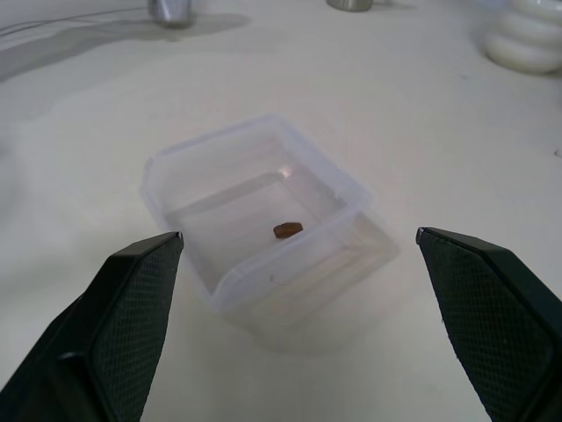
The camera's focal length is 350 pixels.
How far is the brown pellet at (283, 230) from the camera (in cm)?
23.3
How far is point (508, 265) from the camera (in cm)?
7.1
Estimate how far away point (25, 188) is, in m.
0.246
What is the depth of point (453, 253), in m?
0.084
